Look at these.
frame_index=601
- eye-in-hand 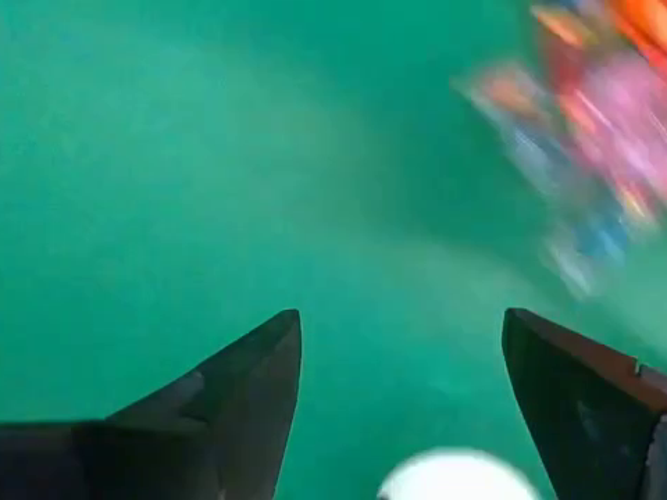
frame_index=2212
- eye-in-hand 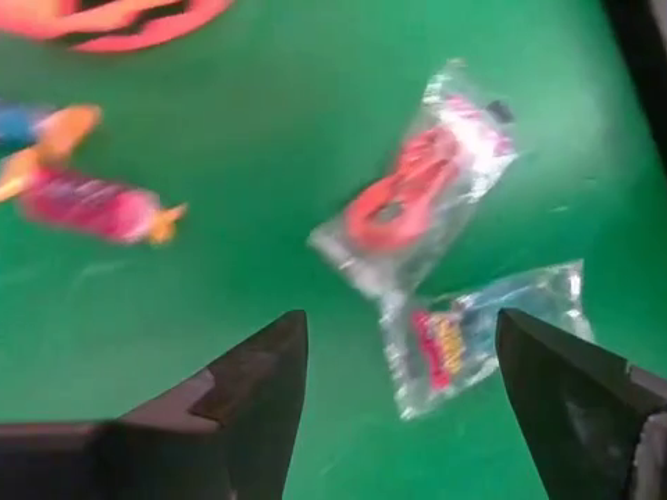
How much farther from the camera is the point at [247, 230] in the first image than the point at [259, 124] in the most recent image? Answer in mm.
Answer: 123
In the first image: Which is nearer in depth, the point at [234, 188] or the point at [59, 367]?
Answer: point at [234, 188]
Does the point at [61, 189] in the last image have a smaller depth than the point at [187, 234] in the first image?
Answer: Yes
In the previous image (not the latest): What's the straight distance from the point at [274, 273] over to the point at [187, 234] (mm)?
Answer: 59
